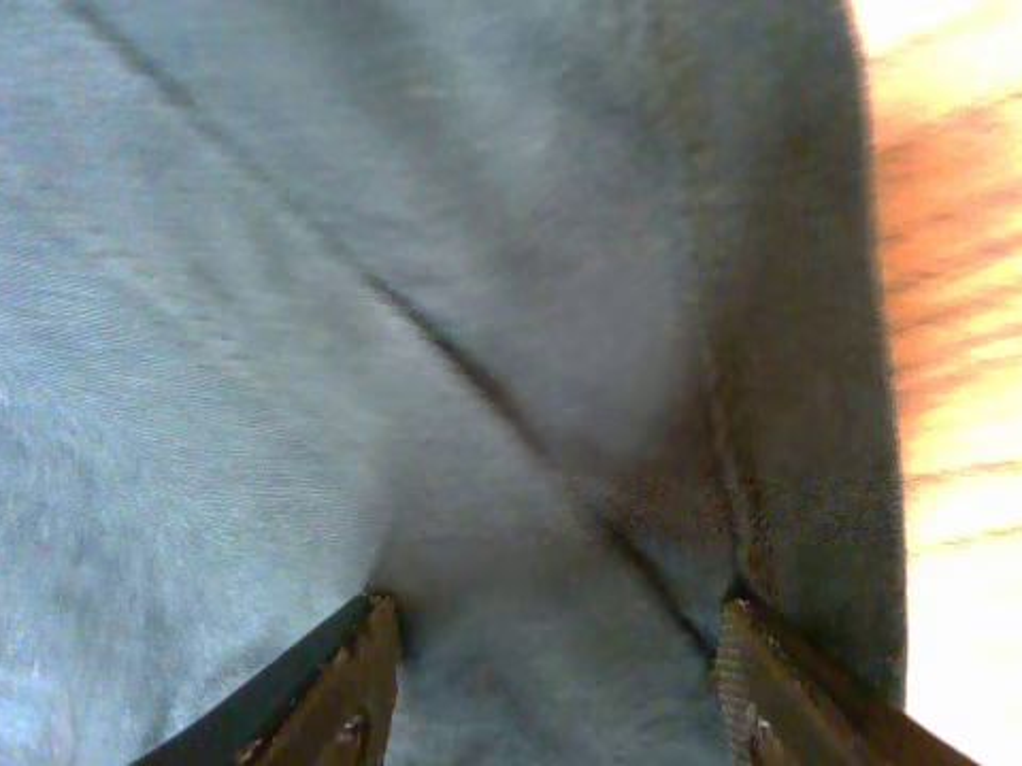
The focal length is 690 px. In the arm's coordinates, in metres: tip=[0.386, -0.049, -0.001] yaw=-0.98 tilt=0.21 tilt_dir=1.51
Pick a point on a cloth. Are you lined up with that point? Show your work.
Cloth: pixel (380, 301)
Spot straight below the gripper: (558, 621)
Error right in the image ≈ -0.025 m
Error up in the image ≈ 0.044 m
Image right, in the arm's axes = (cos(yaw), sin(yaw)) = (cos(-0.98), sin(-0.98)) = (0.557, -0.830)
Image up, in the arm's axes = (-sin(yaw), cos(yaw)) = (0.830, 0.557)
Move = error right · image right + error up · image up = -0.025 · (0.557, -0.830) + 0.044 · (0.830, 0.557) = (0.023, 0.045) m
Goal = tip + move = (0.386, -0.049) + (0.023, 0.045) = (0.409, -0.004) m
Distance to move = √(0.023² + 0.045²) = 0.051 m
Lined up (within 0.02 m)? 0.051 ≥ 0.02, so no
